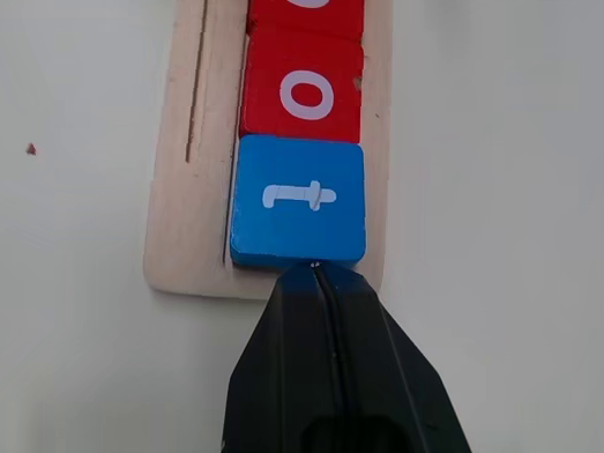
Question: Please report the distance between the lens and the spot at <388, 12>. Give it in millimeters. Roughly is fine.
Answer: 149 mm.

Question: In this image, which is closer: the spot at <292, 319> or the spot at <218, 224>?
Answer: The spot at <292, 319>.

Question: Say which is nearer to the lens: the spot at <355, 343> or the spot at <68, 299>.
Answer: The spot at <355, 343>.

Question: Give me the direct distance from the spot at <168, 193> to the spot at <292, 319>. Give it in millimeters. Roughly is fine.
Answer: 64 mm.

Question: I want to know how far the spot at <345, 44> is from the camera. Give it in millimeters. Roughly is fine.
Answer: 133 mm.

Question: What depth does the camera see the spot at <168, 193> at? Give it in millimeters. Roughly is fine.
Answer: 121 mm.

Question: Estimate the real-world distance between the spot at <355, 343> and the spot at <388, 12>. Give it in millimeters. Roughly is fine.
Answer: 120 mm.

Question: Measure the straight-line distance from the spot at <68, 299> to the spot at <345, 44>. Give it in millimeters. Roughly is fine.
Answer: 104 mm.

